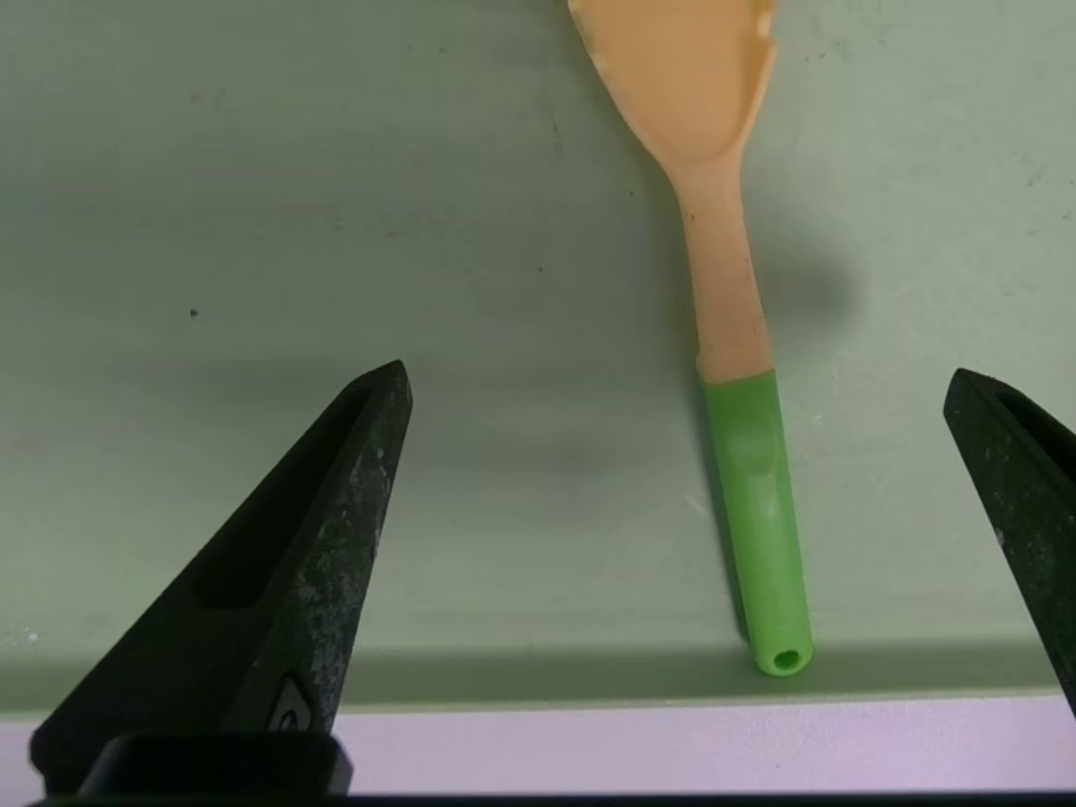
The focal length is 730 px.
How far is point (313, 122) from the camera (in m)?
0.13
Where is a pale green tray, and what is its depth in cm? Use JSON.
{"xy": [240, 224], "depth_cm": 13.5}
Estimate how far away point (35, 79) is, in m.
0.12
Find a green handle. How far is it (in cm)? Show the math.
Position in the image: (762, 526)
Endpoints: (728, 531), (795, 521)
Size in pixels = sqrt((795 - 728)^2 + (531 - 521)^2) = 68 px
True size: about 1.4 cm
Depth = focal length * true size / size in pixels = 730 * 1.4 / 68 = 15.0 cm
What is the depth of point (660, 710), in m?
0.18
